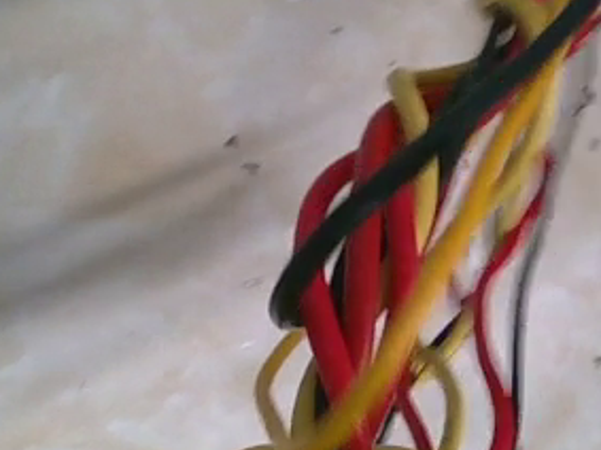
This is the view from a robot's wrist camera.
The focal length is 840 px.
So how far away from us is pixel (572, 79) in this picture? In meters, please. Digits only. 0.294
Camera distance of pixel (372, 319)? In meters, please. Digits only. 0.081
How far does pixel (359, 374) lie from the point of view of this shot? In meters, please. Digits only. 0.079
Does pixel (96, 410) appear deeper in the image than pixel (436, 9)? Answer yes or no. No.
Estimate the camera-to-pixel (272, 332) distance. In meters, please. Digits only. 0.220
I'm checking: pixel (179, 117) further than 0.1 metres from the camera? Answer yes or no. Yes.
